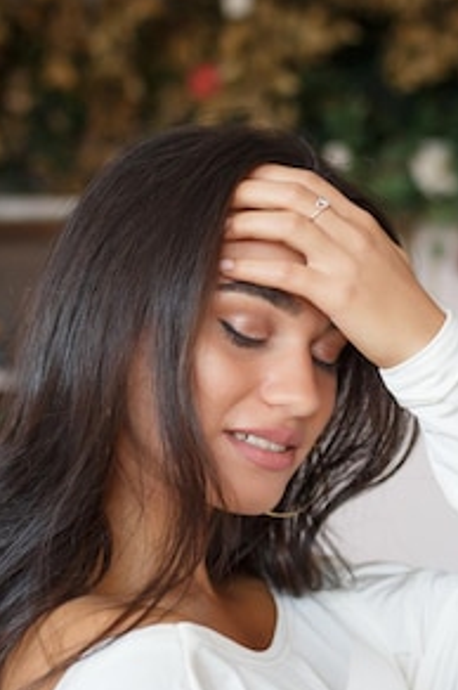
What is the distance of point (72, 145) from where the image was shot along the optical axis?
12.8ft

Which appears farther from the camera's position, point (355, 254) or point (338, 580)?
point (338, 580)

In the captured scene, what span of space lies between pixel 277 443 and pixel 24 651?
0.73ft

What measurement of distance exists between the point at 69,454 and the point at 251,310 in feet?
0.51

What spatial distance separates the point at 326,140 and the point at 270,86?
188 mm

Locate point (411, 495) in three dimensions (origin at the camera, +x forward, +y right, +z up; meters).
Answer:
(2.02, 0.24, -0.20)

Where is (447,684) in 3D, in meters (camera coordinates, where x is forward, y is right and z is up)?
(1.17, 0.17, -0.27)

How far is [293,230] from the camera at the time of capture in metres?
0.99

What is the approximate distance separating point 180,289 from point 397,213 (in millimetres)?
2625

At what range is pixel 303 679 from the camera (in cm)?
104

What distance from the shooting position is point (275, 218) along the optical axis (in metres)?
1.00

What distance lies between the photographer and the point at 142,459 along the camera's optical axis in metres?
1.04

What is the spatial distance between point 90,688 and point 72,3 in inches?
125

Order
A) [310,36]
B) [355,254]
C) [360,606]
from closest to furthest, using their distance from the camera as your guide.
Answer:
[355,254] < [360,606] < [310,36]

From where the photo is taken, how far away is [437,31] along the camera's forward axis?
11.3ft

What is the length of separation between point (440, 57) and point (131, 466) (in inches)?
98.5

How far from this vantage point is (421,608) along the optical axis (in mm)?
1195

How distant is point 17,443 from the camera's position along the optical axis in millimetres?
1054

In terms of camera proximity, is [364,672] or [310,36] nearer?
[364,672]

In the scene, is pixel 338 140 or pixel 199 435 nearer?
pixel 199 435

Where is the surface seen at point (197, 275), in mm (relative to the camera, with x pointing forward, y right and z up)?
(999, -20, 45)

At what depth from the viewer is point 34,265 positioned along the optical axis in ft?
13.5

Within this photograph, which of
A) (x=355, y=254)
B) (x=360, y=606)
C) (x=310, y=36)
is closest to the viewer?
(x=355, y=254)
